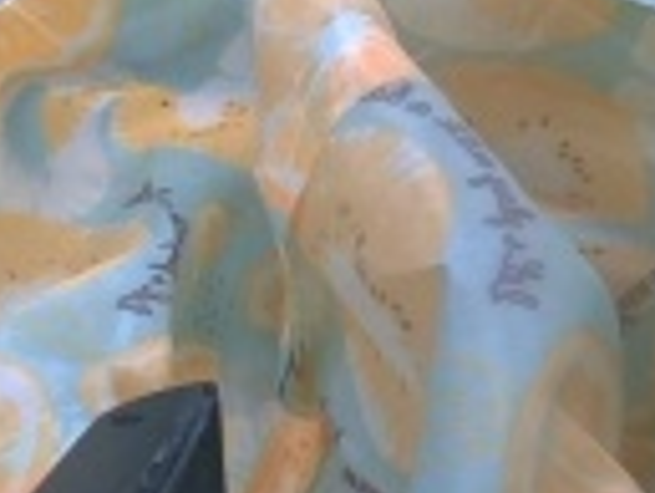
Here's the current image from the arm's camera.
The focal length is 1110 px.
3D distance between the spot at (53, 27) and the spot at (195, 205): 3.8 centimetres.
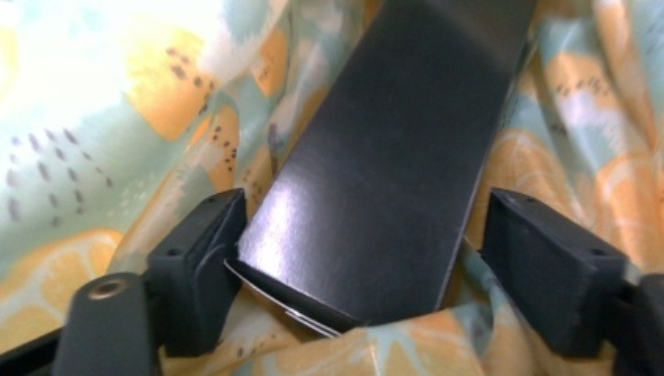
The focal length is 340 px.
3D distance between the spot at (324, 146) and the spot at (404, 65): 4.0 centimetres.
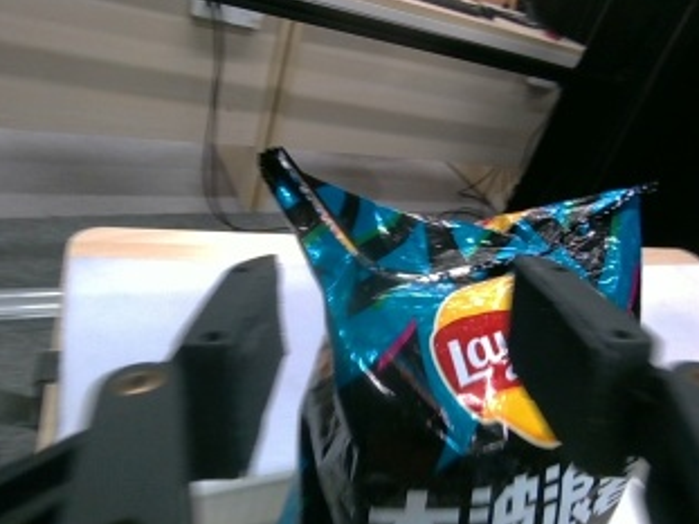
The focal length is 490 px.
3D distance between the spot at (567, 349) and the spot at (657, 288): 55.2 centimetres.
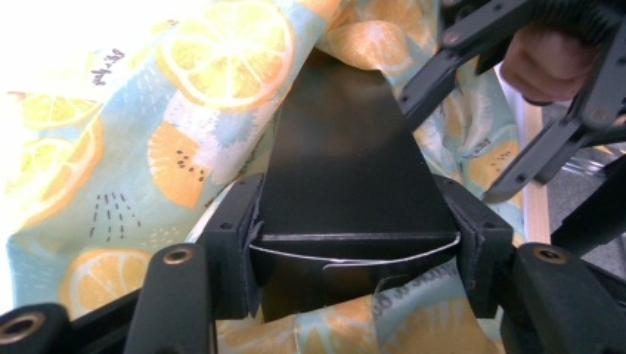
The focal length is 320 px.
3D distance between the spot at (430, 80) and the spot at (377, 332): 11.5 centimetres.
